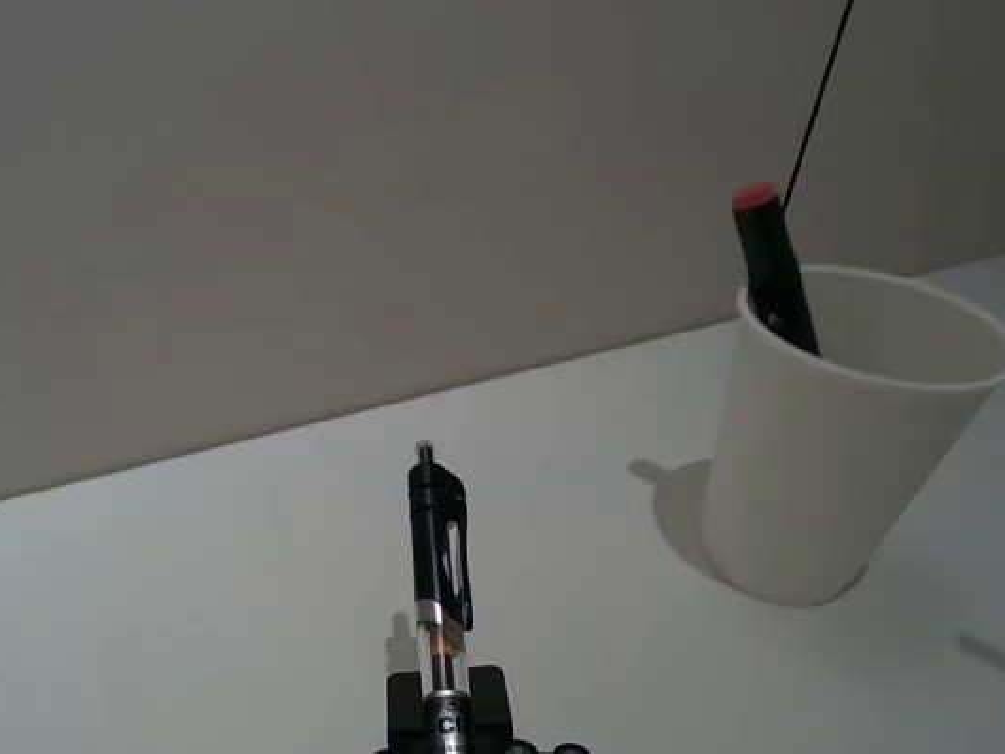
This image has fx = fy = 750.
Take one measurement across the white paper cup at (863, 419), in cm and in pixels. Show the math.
Physical span: about 12.6 cm
Edge pixels: (834, 595), (888, 275)
Apparent span = sqrt((888 - 834)^2 + (595 - 275)^2) = 325 px
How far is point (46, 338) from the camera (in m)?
0.308
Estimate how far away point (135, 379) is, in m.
0.336
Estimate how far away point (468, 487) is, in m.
0.356
